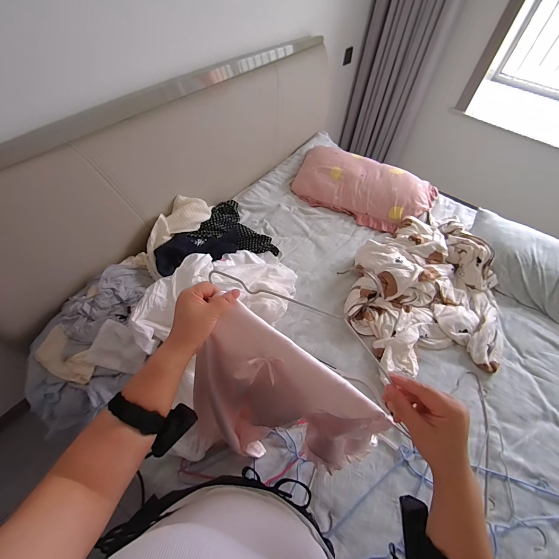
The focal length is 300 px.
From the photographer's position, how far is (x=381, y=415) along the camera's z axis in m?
0.42

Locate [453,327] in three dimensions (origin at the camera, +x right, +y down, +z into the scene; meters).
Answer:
(0.635, 0.174, 1.096)

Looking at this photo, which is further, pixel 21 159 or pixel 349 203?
pixel 349 203

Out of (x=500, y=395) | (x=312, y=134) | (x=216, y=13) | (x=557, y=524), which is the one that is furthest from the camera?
(x=312, y=134)

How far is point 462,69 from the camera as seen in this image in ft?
6.83

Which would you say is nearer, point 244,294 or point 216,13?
point 244,294

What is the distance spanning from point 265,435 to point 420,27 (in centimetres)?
238.7

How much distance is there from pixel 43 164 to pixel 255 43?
136.8cm

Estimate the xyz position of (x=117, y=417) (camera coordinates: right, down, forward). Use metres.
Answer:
(-0.202, 0.172, 0.374)

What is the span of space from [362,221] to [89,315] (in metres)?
1.19

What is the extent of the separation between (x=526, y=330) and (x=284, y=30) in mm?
1975

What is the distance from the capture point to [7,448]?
4.398ft

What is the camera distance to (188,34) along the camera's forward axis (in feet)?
4.30

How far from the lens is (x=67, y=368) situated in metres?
0.89

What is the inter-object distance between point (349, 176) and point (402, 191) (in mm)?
265

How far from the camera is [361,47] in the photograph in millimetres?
2074

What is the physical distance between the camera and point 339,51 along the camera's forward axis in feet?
6.73

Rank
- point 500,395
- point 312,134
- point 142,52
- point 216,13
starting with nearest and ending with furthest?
point 500,395, point 142,52, point 216,13, point 312,134

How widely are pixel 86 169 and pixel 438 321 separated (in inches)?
52.68

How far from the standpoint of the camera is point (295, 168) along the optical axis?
1.63 meters

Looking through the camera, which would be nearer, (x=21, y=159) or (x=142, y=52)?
(x=21, y=159)

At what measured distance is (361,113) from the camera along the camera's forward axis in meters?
2.37

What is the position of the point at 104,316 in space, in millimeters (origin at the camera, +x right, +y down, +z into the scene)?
(-569, 122, 976)
